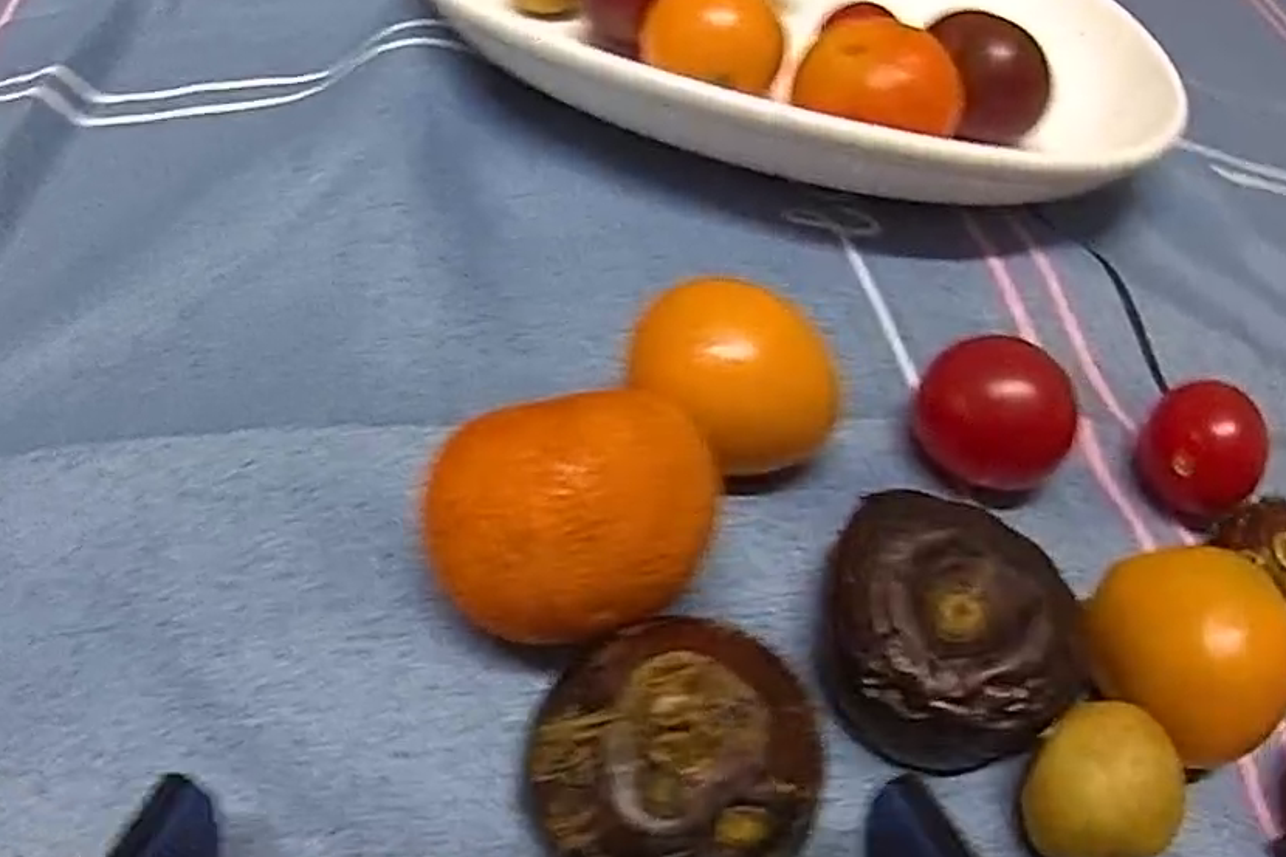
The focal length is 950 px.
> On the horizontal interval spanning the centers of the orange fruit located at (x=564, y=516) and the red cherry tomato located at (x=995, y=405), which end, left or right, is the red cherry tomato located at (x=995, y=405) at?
right
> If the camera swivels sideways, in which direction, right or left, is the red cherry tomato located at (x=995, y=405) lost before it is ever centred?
left
